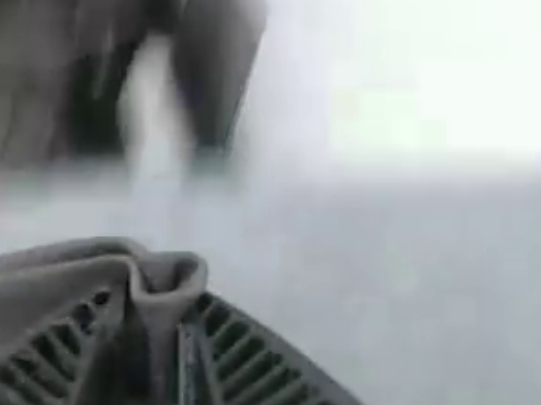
For the log: distance between the surface at <48, 32> and the surface at <296, 33>?
[1] 0.65 meters [2] 0.36 meters
=> [1] 0.65 meters
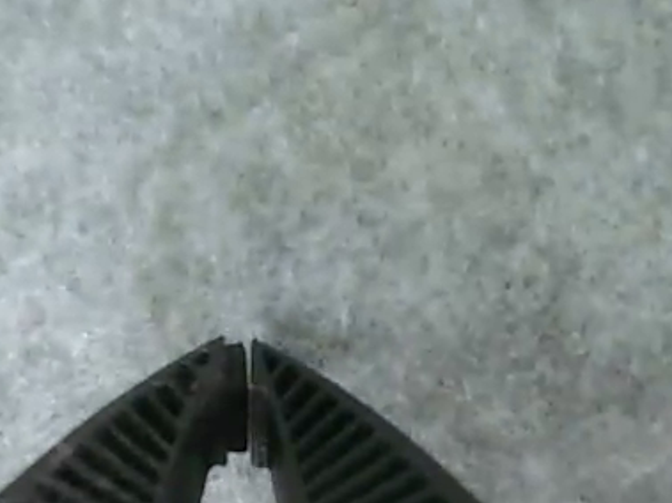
For the log: distance between the surface at <566, 96> and the surface at <667, 374>?
=> 0.04 meters
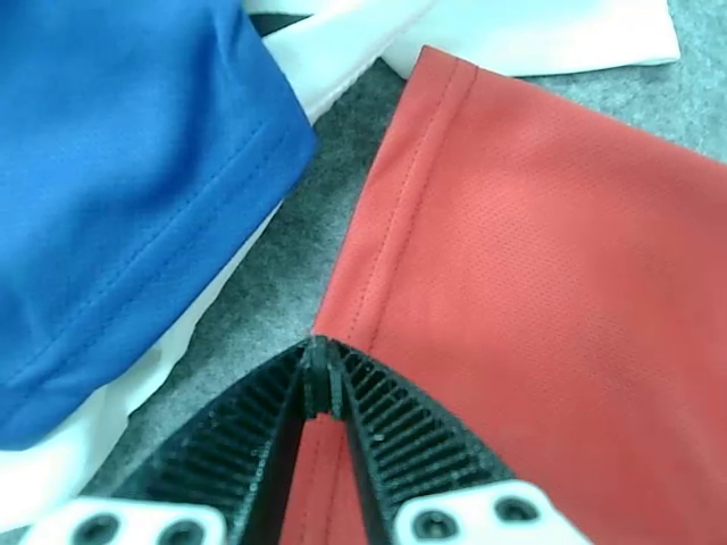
For the log: distance between the surface at <642, 451> and the surface at <514, 299>?
[1] 0.59 meters [2] 0.27 meters [3] 0.06 meters [4] 0.13 meters
=> [3] 0.06 meters
